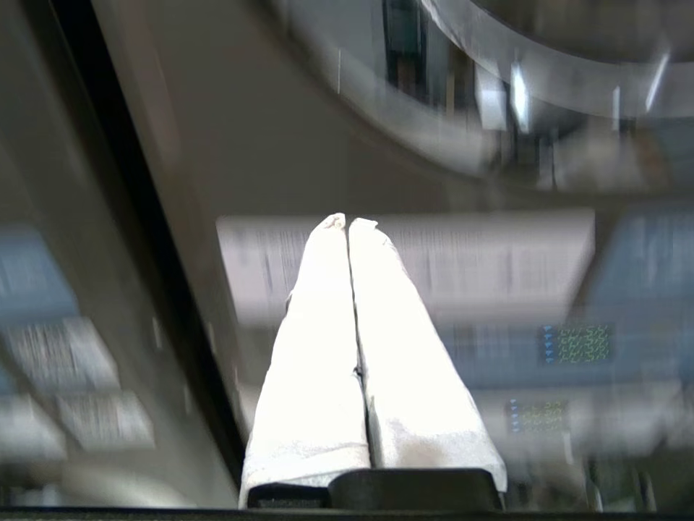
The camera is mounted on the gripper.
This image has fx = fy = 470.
**How far is the spot at pixel [609, 240] to the spot at pixel [288, 73] in cm? Round it. Answer in JSON.**
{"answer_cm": 25}

**which is nearer, the spot at pixel [294, 37] or the spot at pixel [351, 175]
Answer in JSON.**
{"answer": "spot at pixel [294, 37]"}

**Is the spot at pixel [251, 251] farther from the camera than the spot at pixel [316, 66], or is it the other way around? Answer in JSON.**
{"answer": "spot at pixel [251, 251]"}

**Estimate the distance between the camera and the spot at pixel [288, 73]. I need it in cm. Round it. Answer in JSON.**
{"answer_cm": 28}

**Where along the depth axis is the spot at pixel [609, 240], counting from the camera in cm? Round it. Answer in JSON.**
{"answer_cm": 36}

**how far away is the spot at pixel [261, 131] from the camera in this shot
I need it in cm. Round it. Answer in JSON.**
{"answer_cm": 30}

